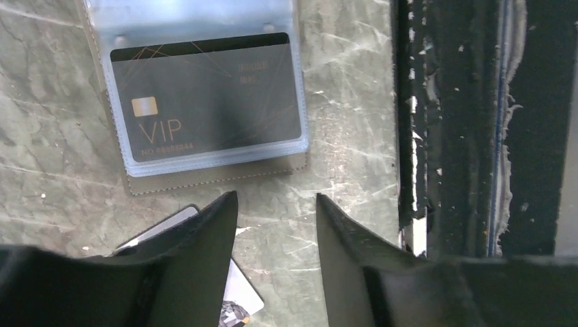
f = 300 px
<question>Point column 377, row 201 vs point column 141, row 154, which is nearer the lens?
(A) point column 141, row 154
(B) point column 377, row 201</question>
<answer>A</answer>
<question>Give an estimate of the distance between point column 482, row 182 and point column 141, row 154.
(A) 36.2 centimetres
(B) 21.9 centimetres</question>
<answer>B</answer>
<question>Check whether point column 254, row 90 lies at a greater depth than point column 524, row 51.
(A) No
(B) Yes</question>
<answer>A</answer>
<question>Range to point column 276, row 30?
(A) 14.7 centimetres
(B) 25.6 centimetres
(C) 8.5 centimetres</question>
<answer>A</answer>
